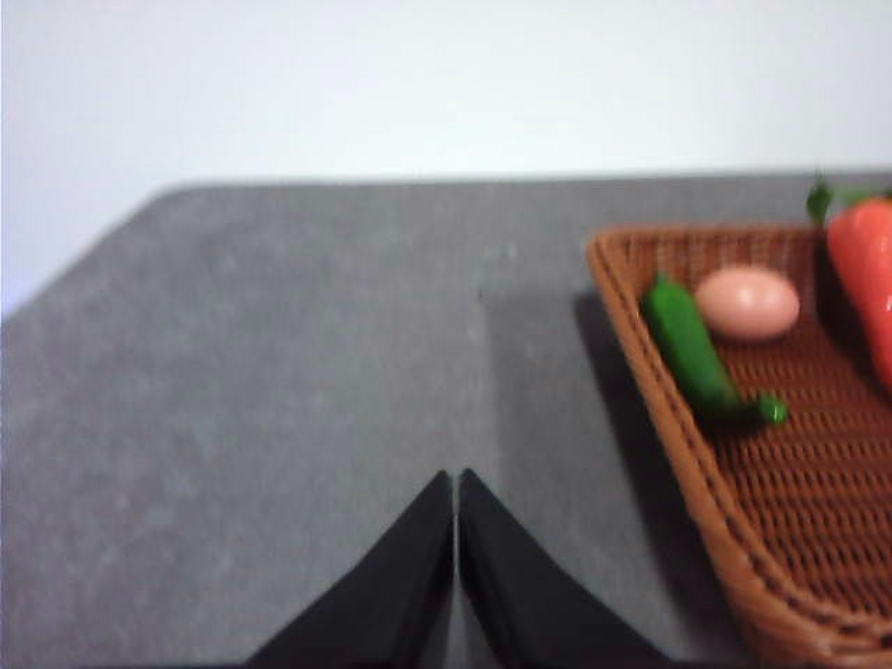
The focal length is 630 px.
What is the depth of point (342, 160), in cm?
69.7
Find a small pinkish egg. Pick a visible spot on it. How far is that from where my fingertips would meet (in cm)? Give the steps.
Where the fingertips would meet: pixel (461, 487), depth ≈ 12.3 cm
Small pinkish egg: pixel (749, 301), depth ≈ 36.5 cm
Forward = object depth - fingertip depth = 36.5 - 12.3 = 24.2 cm
Right of the fingertips ≈ 16.7 cm
Down from the fingertips ≈ -4.9 cm
Distance = √(forward² + right² + down²) = √(24.2² + 16.7² + (-4.9)²) = 29.8 cm
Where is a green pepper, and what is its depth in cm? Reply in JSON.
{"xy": [693, 350], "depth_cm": 33.2}
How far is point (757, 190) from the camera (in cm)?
65.8
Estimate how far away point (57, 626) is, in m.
0.243
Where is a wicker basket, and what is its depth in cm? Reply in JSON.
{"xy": [655, 378], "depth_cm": 26.9}
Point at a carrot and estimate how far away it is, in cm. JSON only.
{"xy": [864, 272], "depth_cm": 35.3}
